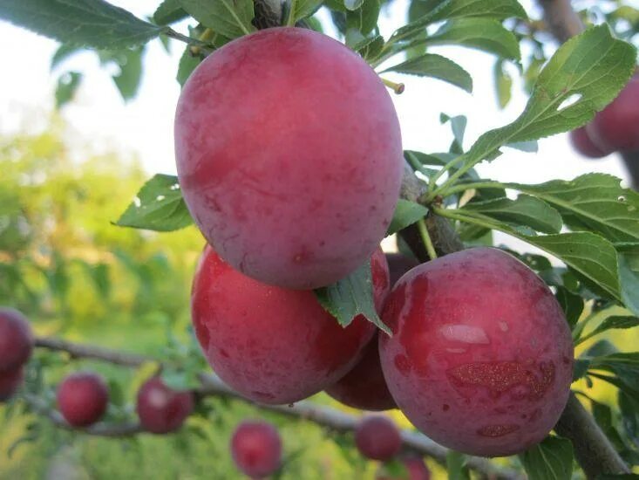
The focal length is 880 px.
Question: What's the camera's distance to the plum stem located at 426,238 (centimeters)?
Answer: About 19.6 centimeters

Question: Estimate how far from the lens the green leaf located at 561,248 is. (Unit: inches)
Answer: About 7.3 inches

